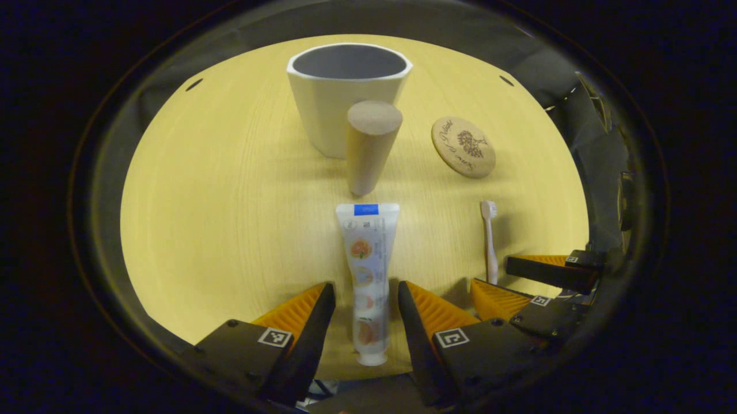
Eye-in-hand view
Query: How far into the scene is the spot at (354, 216), counting from the camera (millimeters)?
Result: The camera is 145 mm from the spot at (354, 216).
Query: closer one? the toothpaste tube at (367, 270) / the cup at (345, 92)
Result: The cup sits closer.
Query: In this photo, does the spot at (310, 145) lie less than 220 mm from the point the shot was taken from?
Result: Yes
Query: Give an estimate of the distance between the cup at (345, 92) and the toothpaste tube at (367, 270). In millimeters, please.
Result: Estimated: 135 mm.
